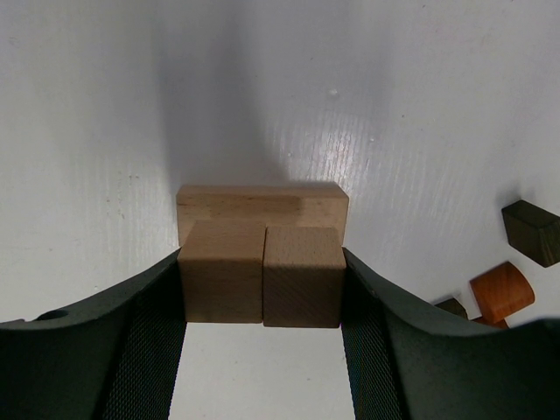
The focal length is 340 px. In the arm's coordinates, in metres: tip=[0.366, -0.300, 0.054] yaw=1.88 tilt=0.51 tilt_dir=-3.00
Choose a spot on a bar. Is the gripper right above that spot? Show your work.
Bar: at (262, 208)
Spot straight below the gripper: (265, 252)
Offset right in the image ≈ 0.000 m
Offset up in the image ≈ 0.007 m
Image right, in the arm's axes = (cos(yaw), sin(yaw)) = (cos(1.88), sin(1.88)) = (-0.304, 0.953)
Image up, in the arm's axes = (-sin(yaw), cos(yaw)) = (-0.953, -0.304)
Move = offset right · image right + offset up · image up = 0.000 · (-0.304, 0.953) + 0.007 · (-0.953, -0.304) = (-0.007, -0.002) m
Goal = tip + move = (0.366, -0.300) + (-0.007, -0.002) = (0.359, -0.302) m
Distance to move = √((-0.007)² + (-0.002)²) = 0.007 m
Lined up (within 0.02 m)? 0.007 < 0.02, so yes
